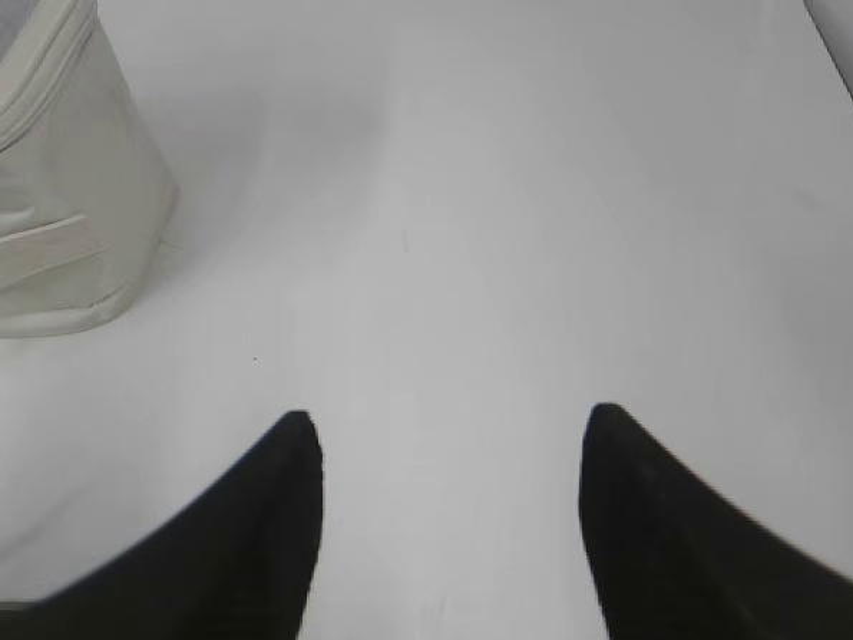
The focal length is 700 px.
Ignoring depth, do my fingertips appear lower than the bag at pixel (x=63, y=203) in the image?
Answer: Yes.
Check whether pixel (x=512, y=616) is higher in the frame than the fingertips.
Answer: No.
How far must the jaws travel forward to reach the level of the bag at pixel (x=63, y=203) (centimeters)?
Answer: Around 25.5 centimeters forward.
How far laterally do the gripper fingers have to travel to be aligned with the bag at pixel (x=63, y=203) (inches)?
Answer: From here, 7.6 inches to the left.
